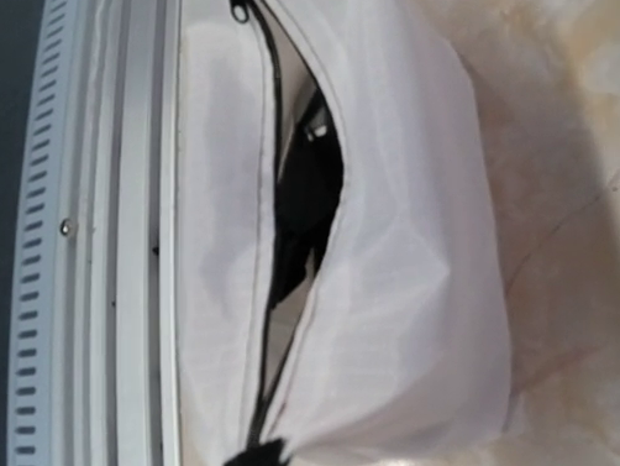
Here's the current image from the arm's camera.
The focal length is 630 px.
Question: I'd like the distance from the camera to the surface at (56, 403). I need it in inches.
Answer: 12.6 inches.

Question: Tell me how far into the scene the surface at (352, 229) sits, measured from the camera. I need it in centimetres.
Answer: 16.9 centimetres.

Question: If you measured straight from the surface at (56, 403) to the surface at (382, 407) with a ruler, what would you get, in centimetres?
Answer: 24.5 centimetres.

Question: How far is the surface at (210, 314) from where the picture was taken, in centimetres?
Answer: 18.2 centimetres.

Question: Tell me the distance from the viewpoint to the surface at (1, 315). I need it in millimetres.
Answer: 361 millimetres.

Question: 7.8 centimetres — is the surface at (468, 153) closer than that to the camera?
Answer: No.

